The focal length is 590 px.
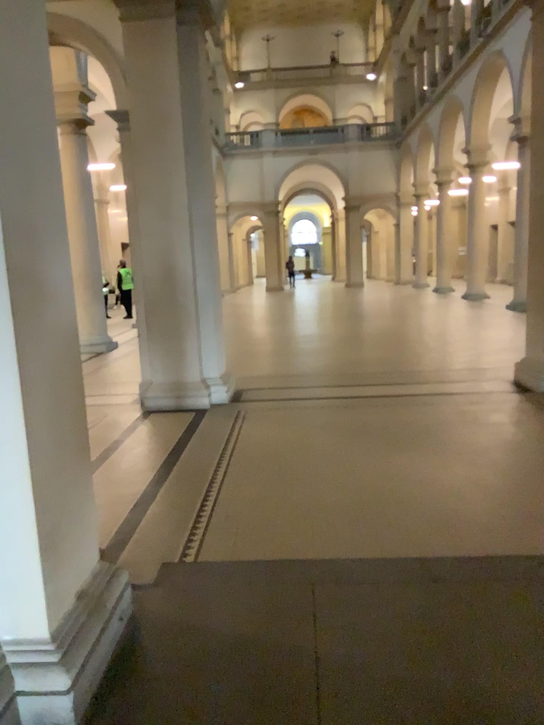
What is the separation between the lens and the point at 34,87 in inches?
78.3

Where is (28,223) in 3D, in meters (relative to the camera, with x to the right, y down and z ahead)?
(-0.80, -0.43, 1.94)

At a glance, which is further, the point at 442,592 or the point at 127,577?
the point at 127,577

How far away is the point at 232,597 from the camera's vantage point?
2.73 m

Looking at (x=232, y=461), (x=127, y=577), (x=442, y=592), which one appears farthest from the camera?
(x=232, y=461)

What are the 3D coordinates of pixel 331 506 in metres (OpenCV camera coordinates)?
(0.37, 0.94, 3.65)

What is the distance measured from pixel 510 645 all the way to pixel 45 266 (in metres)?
2.26

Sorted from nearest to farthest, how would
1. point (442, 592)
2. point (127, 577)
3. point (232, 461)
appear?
point (442, 592) → point (127, 577) → point (232, 461)

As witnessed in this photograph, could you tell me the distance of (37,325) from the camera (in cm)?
203

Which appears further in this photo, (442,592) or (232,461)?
(232,461)

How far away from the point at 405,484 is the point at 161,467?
70.6 inches

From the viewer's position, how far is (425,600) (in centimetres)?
264

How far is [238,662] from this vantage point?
7.51ft

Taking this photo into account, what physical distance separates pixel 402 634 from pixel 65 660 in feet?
4.28

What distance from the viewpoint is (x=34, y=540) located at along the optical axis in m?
2.01

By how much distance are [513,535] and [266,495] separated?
58.7 inches

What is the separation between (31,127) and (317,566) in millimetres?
2314

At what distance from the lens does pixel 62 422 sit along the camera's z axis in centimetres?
224

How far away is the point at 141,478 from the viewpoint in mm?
4234

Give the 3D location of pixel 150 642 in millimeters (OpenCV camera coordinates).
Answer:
(-498, 1191, 2445)

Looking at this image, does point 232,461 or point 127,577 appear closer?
point 127,577

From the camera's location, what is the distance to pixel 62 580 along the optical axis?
2.15 metres

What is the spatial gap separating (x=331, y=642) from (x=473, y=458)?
7.81 ft
